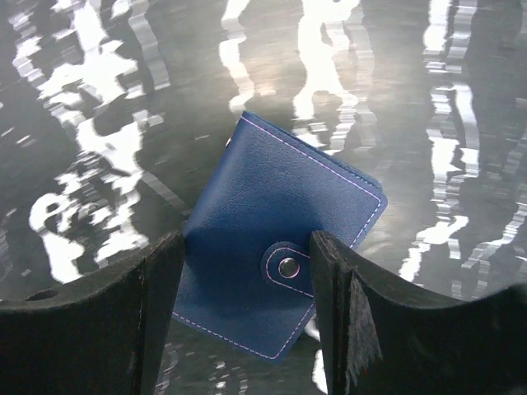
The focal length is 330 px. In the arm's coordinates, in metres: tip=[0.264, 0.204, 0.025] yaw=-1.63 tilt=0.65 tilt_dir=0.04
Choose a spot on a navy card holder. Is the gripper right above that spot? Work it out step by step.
Navy card holder: at (275, 189)
Going straight down, the gripper lands at: (246, 237)
Gap right in the image ~ 0.014 m
Gap up in the image ~ 0.023 m
Image right, in the arm's axes = (cos(yaw), sin(yaw)) = (cos(-1.63), sin(-1.63)) = (-0.059, -0.998)
Image up, in the arm's axes = (-sin(yaw), cos(yaw)) = (0.998, -0.059)
Move = gap right * image right + gap up * image up = 0.014 * (-0.059, -0.998) + 0.023 * (0.998, -0.059) = (0.022, -0.015) m
Target = tip + move = (0.264, 0.204) + (0.022, -0.015) = (0.286, 0.189) m
Length of the move = sqrt(0.022**2 + (-0.015)**2) = 0.027 m
Lined up (within 0.02 m)? 0.027 >= 0.02, so no
